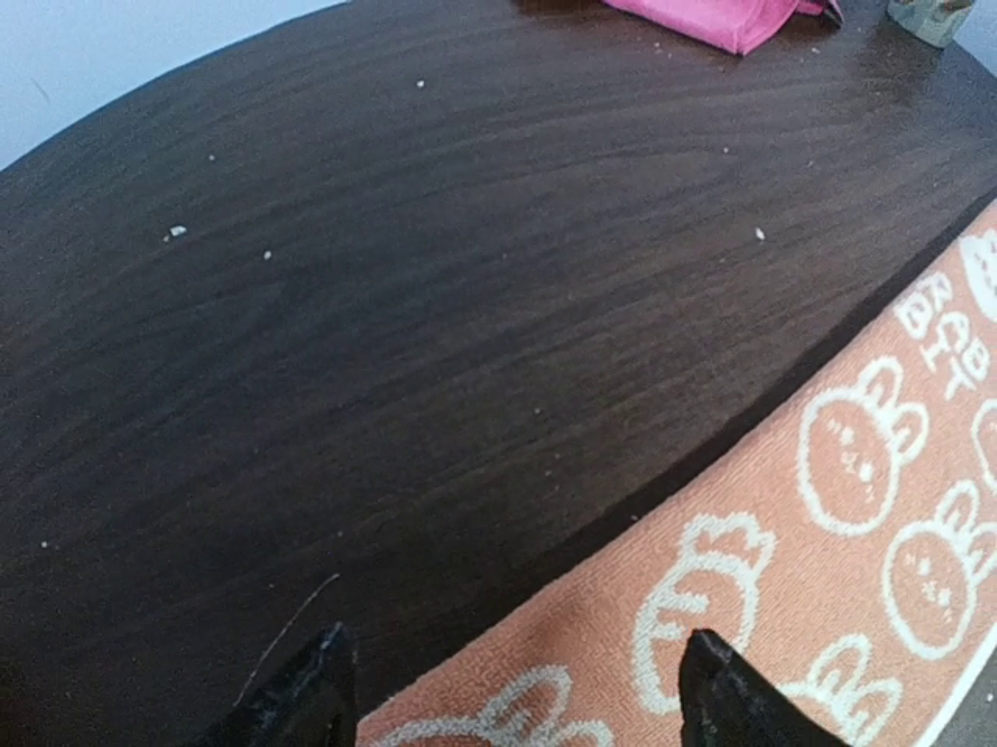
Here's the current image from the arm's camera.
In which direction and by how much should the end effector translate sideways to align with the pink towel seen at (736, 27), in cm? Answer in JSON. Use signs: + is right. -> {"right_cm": 13.9}
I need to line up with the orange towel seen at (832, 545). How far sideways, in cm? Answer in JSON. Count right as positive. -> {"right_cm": 9.8}
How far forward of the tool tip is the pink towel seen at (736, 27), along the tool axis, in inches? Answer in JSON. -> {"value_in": 10.6}
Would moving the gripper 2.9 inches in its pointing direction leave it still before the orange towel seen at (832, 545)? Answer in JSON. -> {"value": false}
